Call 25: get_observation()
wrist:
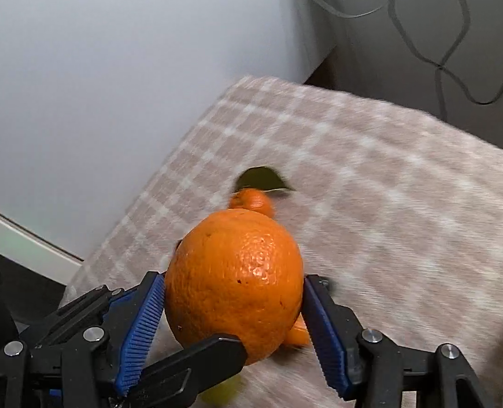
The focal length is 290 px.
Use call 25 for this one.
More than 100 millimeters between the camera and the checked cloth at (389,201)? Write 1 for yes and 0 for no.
1
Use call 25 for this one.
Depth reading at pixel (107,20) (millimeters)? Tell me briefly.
Roughly 236 millimeters from the viewpoint.
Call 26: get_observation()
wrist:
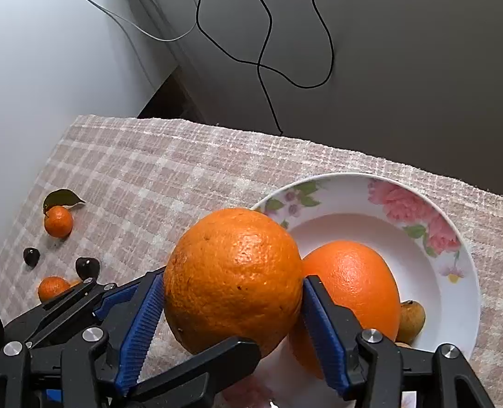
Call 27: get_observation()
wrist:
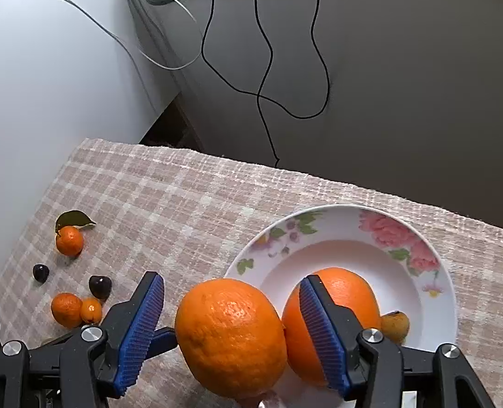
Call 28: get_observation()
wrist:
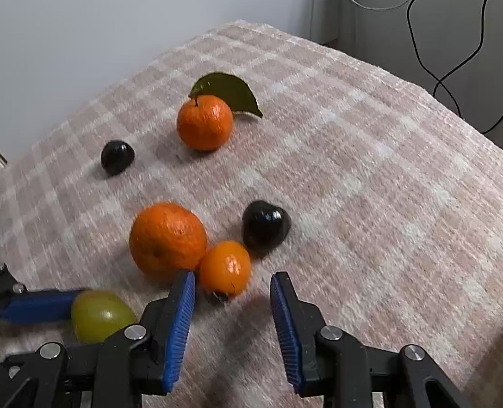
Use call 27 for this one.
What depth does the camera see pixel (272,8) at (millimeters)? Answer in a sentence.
The depth is 375 millimeters.
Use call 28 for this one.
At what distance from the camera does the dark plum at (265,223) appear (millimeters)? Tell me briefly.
Roughly 135 millimeters from the viewpoint.
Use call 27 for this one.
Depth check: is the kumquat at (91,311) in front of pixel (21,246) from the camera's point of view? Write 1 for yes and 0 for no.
1
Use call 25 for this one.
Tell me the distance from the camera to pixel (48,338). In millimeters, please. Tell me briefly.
Roughly 109 millimeters from the viewpoint.
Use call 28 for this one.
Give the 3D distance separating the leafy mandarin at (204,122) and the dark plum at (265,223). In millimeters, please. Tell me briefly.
Straight line: 76 millimeters.
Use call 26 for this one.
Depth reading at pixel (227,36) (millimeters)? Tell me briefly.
Somewhere near 475 millimeters.
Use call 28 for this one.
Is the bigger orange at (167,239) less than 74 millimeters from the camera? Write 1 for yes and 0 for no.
0
